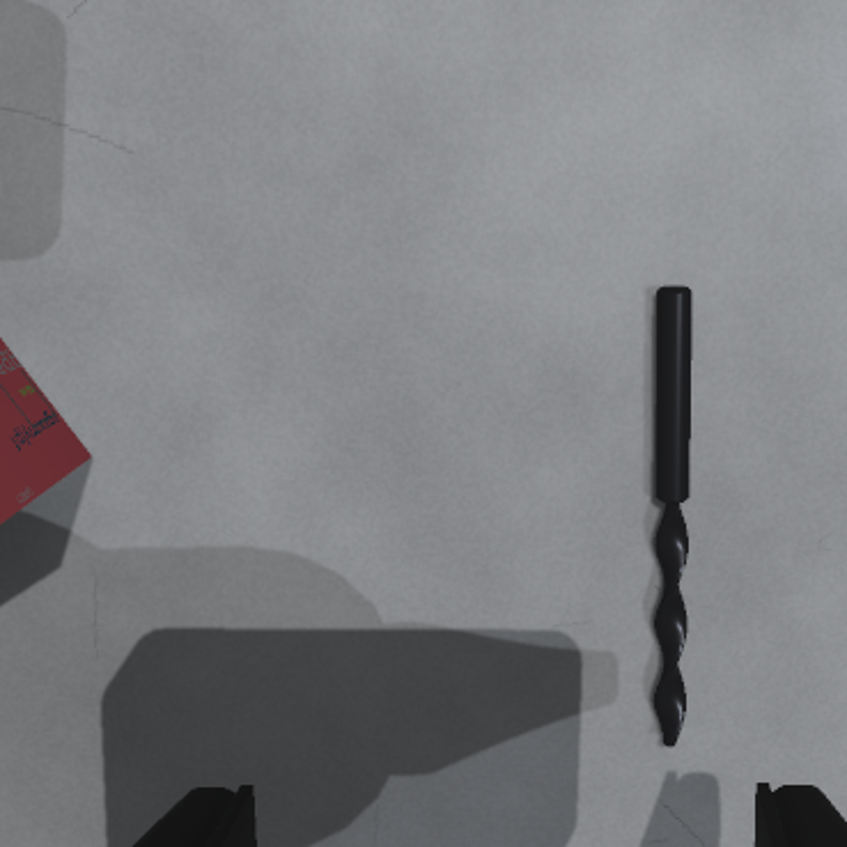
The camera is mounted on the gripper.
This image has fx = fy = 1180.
how much do we translate the arm in the plane perpendicular to the gripper's axis to target the drill bit
Report lengths in cm. 2.3 centimeters to the right / 3.0 centimeters up
From the wrist camera view, how far is the surface at (164,636) from the fingertips? Report lengths in cm. 7.0 centimeters
How much reach is still needed along the approach axis to get level with the drill bit? Report lengths in cm. 3.8 centimeters
